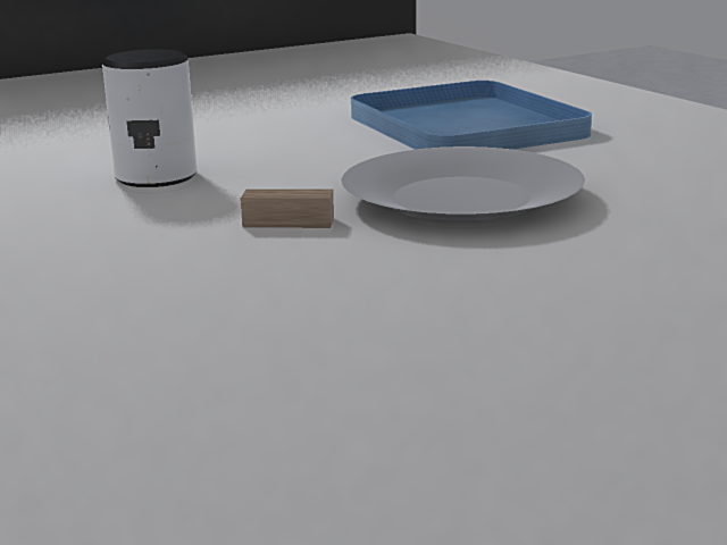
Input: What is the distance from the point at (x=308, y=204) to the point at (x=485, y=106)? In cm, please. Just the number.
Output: 44
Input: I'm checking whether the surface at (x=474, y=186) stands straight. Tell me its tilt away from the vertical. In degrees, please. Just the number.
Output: 90
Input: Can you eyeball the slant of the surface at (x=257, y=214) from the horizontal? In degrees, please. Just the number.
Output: 90
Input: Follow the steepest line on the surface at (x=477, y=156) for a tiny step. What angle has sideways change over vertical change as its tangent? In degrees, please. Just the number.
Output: 68
